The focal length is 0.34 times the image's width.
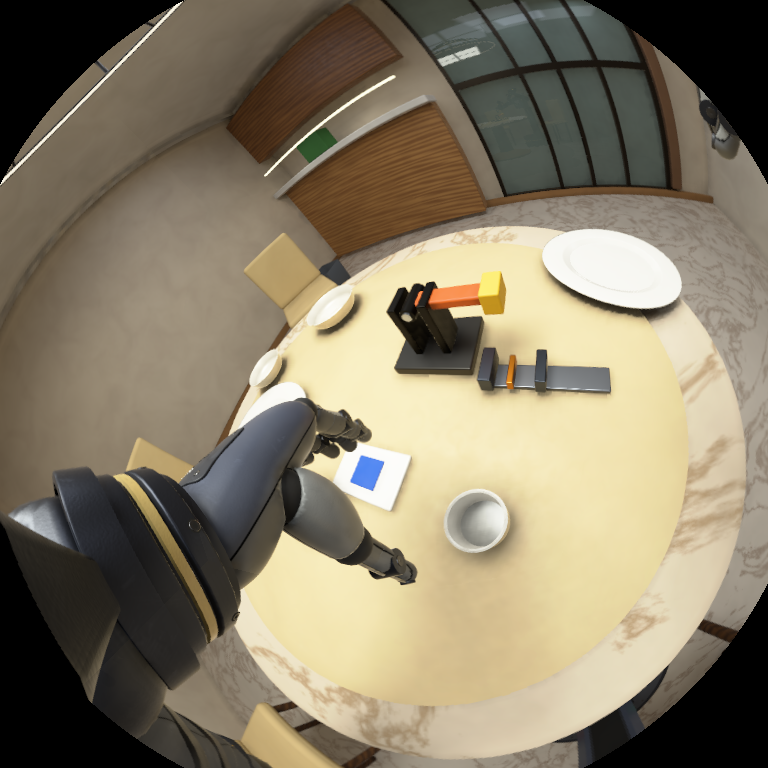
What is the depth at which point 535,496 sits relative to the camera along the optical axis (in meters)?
0.26

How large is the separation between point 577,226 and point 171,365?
3.93 metres

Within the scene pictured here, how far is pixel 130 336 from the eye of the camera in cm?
161.7

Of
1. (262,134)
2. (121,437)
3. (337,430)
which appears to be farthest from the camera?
(262,134)

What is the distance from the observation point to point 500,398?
1.161 ft

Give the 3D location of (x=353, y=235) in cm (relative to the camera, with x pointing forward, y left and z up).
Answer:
(314.1, 41.5, 202.0)

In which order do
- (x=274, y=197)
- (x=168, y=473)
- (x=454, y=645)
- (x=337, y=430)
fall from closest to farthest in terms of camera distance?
(x=337, y=430) → (x=454, y=645) → (x=168, y=473) → (x=274, y=197)

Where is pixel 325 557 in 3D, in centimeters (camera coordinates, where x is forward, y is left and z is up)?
(35.0, 9.5, -28.1)

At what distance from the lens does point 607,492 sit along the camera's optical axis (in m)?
0.20

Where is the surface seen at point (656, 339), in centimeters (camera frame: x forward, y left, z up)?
(24.2, -42.4, 6.9)

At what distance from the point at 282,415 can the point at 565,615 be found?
1.125ft

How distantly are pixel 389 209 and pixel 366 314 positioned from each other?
2.70 m

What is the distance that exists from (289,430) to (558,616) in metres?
0.33

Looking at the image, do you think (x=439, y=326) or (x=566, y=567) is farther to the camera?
(x=439, y=326)

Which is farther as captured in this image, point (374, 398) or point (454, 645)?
point (374, 398)

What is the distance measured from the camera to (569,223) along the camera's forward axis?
5.015ft

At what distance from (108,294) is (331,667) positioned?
3.04m

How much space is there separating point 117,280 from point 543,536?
320.0cm

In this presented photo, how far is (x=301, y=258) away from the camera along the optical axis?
73.65 inches

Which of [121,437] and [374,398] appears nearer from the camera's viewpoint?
[374,398]

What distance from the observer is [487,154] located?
69.99 inches

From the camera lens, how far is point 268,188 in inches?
100.94

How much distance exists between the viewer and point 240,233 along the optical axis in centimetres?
241.7
